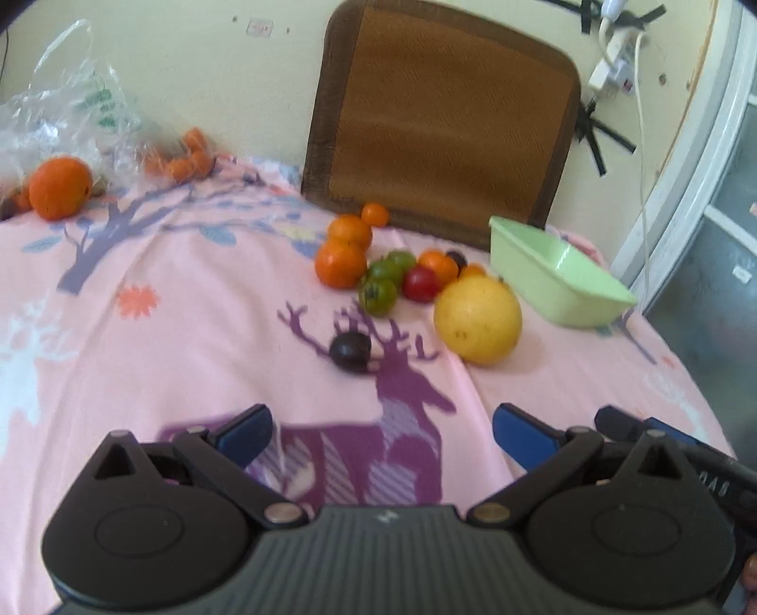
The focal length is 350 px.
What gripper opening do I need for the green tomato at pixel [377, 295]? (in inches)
1.1 inches
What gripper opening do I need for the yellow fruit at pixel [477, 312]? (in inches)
2.4 inches
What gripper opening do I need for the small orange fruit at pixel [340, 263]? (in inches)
1.5 inches
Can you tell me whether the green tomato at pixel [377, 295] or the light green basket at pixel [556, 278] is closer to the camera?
The green tomato
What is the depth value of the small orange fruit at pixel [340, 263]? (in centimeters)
25.0 centimeters
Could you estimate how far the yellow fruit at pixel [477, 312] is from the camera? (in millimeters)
216 millimeters
